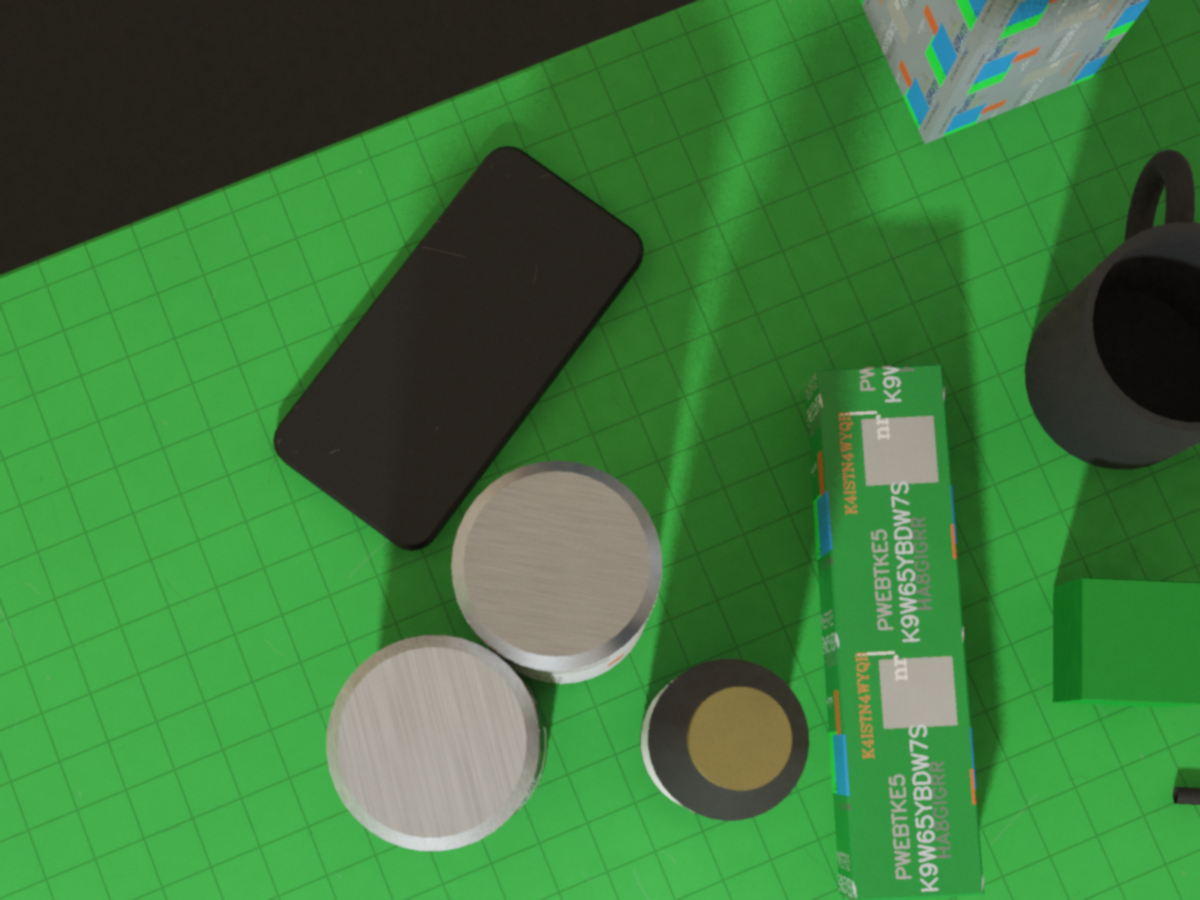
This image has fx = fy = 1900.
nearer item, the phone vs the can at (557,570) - The can.
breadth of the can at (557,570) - 6.7 cm.
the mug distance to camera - 72.6 cm.
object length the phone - 15.0 cm.
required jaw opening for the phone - 7.3 cm.
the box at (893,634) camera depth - 67.2 cm.
